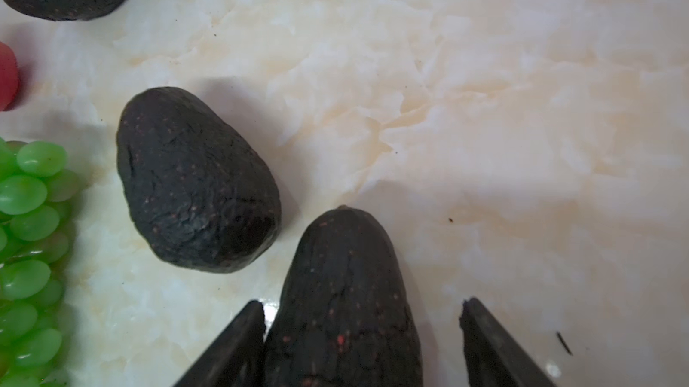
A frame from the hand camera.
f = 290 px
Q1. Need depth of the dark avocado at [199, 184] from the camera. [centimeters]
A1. About 10.7 cm from the camera.

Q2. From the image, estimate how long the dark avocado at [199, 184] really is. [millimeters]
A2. My estimate is 85 mm.

